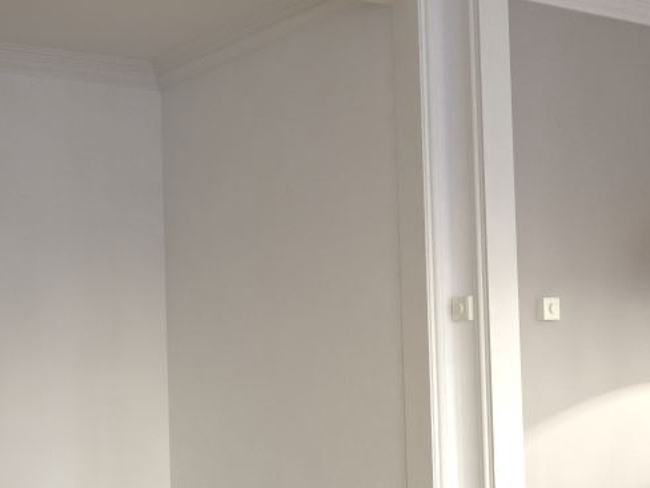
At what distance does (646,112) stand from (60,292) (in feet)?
8.96

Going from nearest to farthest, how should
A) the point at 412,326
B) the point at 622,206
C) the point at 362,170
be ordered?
the point at 412,326 < the point at 362,170 < the point at 622,206

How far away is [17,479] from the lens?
17.3 ft

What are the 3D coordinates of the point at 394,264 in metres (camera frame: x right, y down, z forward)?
(0.26, 0.08, 4.37)

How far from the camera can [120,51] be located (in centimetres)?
559

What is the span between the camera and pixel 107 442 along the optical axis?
555 centimetres

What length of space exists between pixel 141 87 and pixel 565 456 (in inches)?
108

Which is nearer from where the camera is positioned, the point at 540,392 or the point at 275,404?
the point at 540,392

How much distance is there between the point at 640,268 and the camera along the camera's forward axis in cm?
488

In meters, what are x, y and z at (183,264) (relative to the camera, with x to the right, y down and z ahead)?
(-0.68, 0.10, 5.68)

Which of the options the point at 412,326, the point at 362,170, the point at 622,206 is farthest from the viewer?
the point at 622,206

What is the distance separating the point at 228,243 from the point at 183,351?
0.65 metres

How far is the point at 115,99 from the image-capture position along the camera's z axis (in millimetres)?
5756

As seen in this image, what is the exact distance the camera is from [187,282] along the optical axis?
5.64 meters

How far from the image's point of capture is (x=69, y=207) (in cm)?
556

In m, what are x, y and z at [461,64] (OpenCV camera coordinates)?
(0.49, -0.64, 4.31)

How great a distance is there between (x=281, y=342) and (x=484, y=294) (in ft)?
3.65

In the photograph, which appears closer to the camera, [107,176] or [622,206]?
[622,206]

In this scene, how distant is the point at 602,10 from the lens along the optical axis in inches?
191

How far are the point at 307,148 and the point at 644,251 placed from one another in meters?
1.45

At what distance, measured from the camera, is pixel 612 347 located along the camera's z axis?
4.74 metres

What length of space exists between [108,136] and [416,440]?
2.37m

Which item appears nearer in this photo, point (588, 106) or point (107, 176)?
point (588, 106)
